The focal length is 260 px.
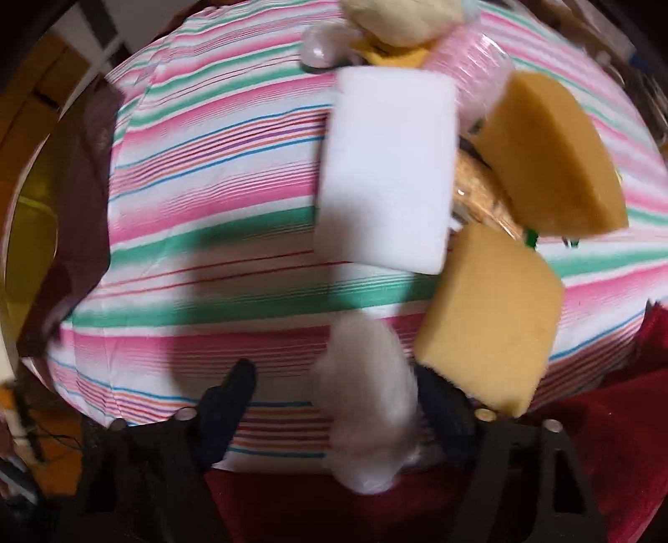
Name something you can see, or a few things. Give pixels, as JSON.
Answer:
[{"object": "white block", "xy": [388, 166]}]

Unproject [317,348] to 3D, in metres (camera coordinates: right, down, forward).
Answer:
(-0.007, 0.029, 0.127)

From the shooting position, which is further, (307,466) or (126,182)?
(126,182)

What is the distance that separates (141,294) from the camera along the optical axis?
13.9 centimetres

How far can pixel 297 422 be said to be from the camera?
0.12 meters

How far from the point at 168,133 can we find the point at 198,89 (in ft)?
0.17

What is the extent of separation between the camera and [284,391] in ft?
0.42

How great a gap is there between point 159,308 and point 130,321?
0.03 metres

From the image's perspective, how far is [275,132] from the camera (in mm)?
142

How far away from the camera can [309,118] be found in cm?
14.1

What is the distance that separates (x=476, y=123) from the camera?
0.12m

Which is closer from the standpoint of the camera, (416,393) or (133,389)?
(416,393)

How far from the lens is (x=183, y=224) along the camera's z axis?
0.464 ft

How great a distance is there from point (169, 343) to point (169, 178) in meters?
0.12

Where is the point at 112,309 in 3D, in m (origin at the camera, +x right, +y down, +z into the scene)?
(-0.167, 0.013, 0.141)

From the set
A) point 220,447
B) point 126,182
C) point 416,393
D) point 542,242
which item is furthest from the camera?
point 126,182

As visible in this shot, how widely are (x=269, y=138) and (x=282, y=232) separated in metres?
0.07

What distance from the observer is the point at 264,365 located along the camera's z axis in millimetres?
129
